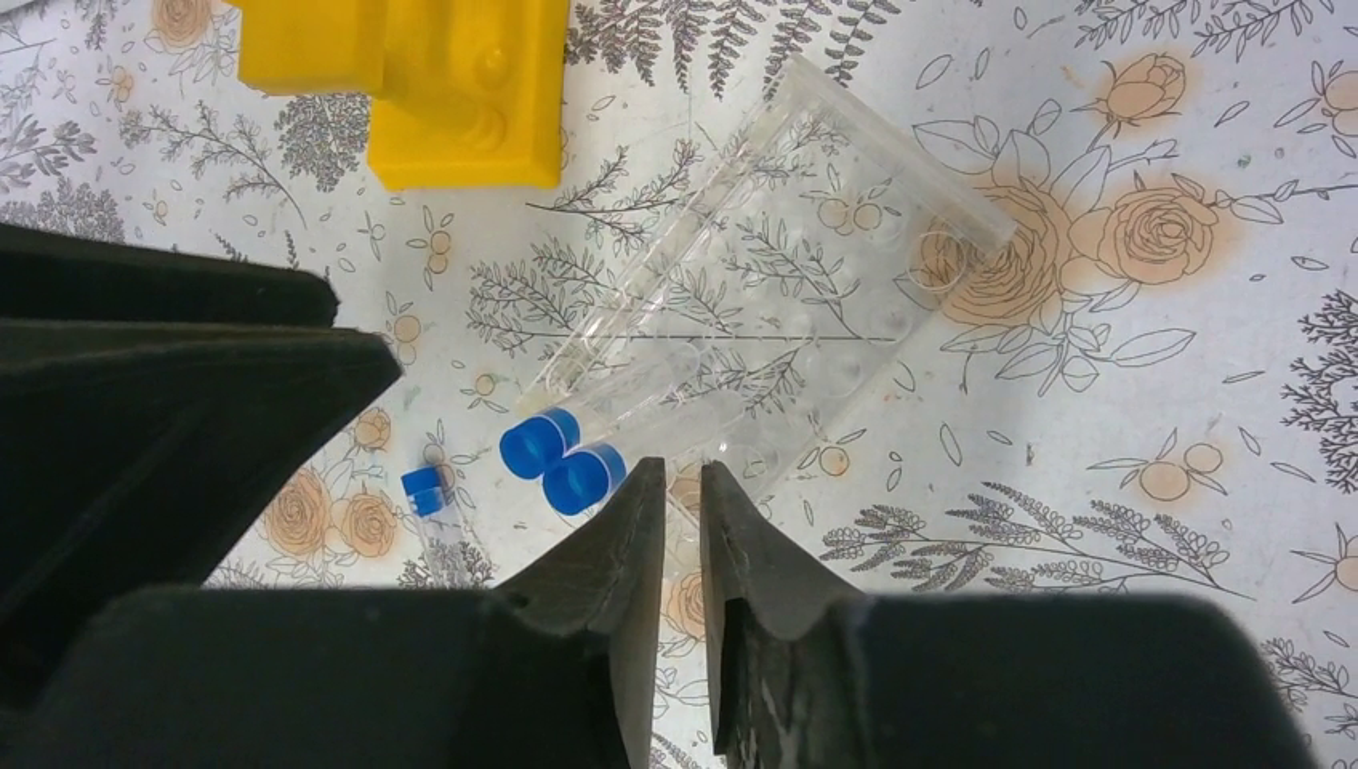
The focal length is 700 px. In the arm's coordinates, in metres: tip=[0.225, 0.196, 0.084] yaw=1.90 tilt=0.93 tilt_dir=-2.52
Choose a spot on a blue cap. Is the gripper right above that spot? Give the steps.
Blue cap: pixel (586, 476)
Where the gripper would land: (773, 448)
Offset right in the image ≈ -0.020 m
Offset up in the image ≈ 0.000 m
Image right, in the arm's axes = (cos(yaw), sin(yaw)) = (cos(1.90), sin(1.90)) = (-0.323, 0.946)
Image up, in the arm's axes = (-sin(yaw), cos(yaw)) = (-0.946, -0.323)
Move = offset right × image right + offset up × image up = -0.020 × (-0.323, 0.946) + 0.000 × (-0.946, -0.323) = (0.006, -0.019) m
New position = tip + move = (0.225, 0.196) + (0.006, -0.019) = (0.231, 0.177) m
Distance to move = √(0.006² + (-0.019)²) = 0.01992 m
Lined up (within 0.02 m)? 0.01992 < 0.02, so yes
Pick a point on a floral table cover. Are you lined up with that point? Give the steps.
Floral table cover: pixel (1096, 444)
Where the gripper would land: (773, 448)
Offset right in the image ≈ 0.092 m
Offset up in the image ≈ 0.002 m
Image right, in the arm's axes = (cos(yaw), sin(yaw)) = (cos(1.90), sin(1.90)) = (-0.323, 0.946)
Image up, in the arm's axes = (-sin(yaw), cos(yaw)) = (-0.946, -0.323)
Move = offset right × image right + offset up × image up = 0.092 × (-0.323, 0.946) + 0.002 × (-0.946, -0.323) = (-0.032, 0.086) m
New position = tip + move = (0.225, 0.196) + (-0.032, 0.086) = (0.193, 0.282) m
Distance to move = √((-0.032)² + 0.086²) = 0.092 m
Lined up (within 0.02 m)? 0.092 ≥ 0.02, so no
